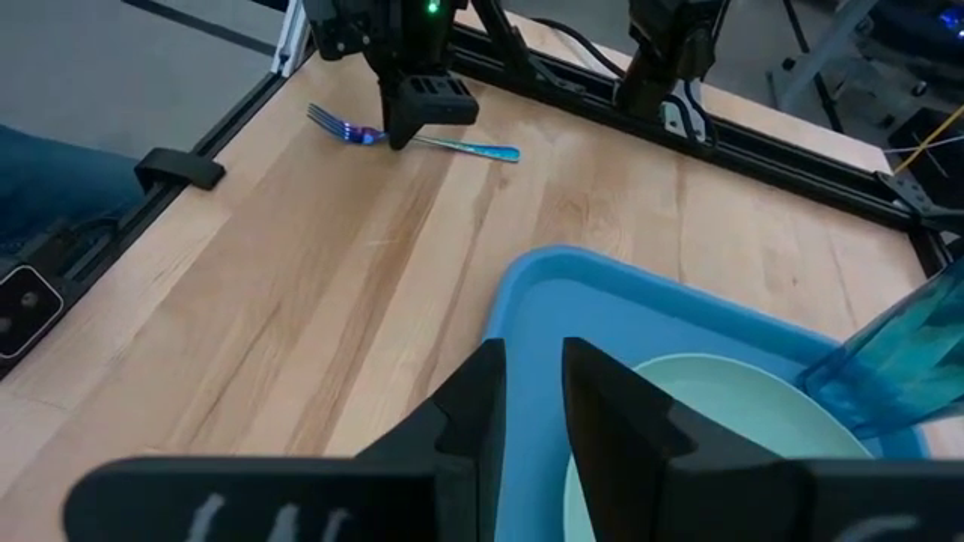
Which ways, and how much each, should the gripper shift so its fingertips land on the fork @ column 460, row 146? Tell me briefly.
It needs 35 millimeters left, 4 millimeters up and 389 millimeters forward.
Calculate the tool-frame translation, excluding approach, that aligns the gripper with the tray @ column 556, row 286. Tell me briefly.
Go 48 millimeters right and 94 millimeters down.
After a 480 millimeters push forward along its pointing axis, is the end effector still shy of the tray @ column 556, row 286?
no
